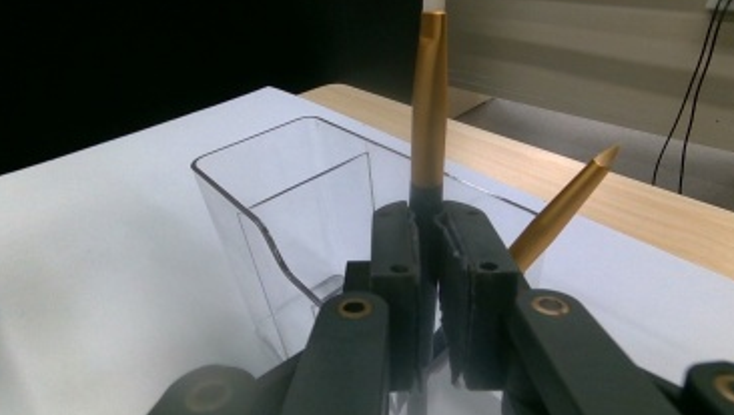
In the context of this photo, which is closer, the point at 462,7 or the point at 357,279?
the point at 357,279

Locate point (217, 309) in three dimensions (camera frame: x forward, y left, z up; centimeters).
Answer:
(25.1, 8.5, -5.8)

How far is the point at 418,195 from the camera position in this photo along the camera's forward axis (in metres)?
0.10

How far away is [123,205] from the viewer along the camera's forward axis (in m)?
0.36

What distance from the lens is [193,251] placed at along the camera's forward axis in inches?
11.76

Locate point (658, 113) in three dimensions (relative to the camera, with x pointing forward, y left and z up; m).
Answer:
(1.189, -0.824, 0.266)

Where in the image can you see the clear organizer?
(293, 221)

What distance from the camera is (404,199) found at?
0.18 m

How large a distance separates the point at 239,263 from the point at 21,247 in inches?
9.41

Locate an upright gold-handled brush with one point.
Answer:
(428, 93)

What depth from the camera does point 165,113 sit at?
81.1cm

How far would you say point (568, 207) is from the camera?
0.10 metres

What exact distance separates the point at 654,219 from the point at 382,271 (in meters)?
0.31

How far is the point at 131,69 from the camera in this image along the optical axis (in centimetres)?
74.5

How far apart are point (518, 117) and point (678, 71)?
2.875ft

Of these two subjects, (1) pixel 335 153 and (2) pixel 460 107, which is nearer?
(1) pixel 335 153

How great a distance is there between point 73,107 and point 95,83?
0.05 metres

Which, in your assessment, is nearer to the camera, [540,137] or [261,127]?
[261,127]

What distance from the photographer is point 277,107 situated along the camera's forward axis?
19.90 inches
